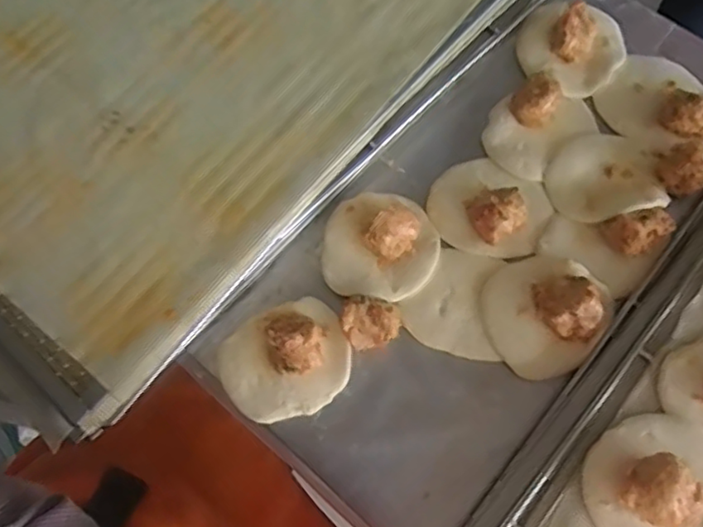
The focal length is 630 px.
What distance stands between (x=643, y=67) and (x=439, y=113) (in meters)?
0.169

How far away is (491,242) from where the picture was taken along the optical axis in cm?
48.3

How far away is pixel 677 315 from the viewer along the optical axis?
453mm

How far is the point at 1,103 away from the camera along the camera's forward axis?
464 millimetres

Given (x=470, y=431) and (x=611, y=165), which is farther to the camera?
(x=611, y=165)

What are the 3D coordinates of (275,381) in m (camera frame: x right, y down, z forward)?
(-0.056, 0.087, 0.456)

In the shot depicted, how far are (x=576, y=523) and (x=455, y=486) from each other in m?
0.080

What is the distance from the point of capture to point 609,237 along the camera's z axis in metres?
0.486

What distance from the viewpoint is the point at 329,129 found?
467mm

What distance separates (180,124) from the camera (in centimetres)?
46.5

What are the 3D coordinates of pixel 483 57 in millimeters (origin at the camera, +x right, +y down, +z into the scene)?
(109, -173, 537)

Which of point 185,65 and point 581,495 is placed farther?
point 185,65

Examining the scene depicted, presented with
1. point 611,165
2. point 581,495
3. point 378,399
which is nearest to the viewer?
point 581,495

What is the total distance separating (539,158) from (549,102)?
0.145 ft

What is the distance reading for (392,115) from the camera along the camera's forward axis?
498 millimetres

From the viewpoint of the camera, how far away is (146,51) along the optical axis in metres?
0.485

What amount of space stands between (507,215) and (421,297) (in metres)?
0.088

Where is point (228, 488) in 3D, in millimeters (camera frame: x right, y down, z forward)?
(-120, 220, 603)

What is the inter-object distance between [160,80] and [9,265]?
0.580ft

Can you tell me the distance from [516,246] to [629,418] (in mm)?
149

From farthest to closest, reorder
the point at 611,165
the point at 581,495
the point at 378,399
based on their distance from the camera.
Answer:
the point at 611,165, the point at 378,399, the point at 581,495

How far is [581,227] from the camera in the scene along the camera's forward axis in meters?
0.503
